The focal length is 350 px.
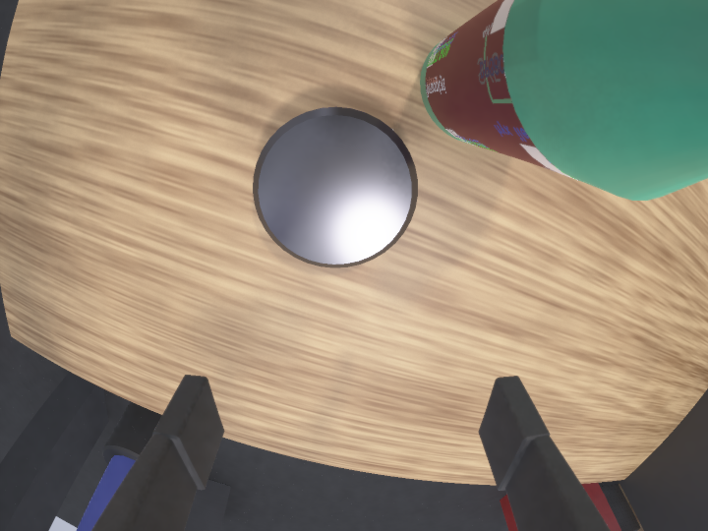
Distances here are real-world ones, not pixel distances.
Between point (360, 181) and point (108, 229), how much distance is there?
0.186 m

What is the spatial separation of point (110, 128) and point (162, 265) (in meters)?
0.104

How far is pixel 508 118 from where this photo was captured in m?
0.088

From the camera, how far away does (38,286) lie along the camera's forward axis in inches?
9.08

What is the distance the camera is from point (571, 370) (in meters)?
0.272

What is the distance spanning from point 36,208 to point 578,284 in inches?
17.21

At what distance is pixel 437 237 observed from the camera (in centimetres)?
21.9

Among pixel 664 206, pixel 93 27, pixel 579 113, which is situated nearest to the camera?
pixel 579 113

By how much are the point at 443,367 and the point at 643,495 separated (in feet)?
1.654

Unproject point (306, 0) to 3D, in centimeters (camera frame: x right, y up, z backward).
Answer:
(-2.7, 14.9, -15.8)

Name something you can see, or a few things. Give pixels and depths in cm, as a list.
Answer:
- bottle (581, 89): 5.4 cm
- can (335, 187): 17.0 cm

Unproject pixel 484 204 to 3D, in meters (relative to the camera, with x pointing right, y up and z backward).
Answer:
(0.082, 0.039, -0.209)

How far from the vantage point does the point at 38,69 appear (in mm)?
157

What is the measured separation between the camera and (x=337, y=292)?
0.767ft

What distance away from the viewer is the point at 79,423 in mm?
1016

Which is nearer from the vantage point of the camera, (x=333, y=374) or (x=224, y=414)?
(x=333, y=374)

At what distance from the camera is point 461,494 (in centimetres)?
156.0

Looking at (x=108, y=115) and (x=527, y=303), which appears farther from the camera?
(x=527, y=303)
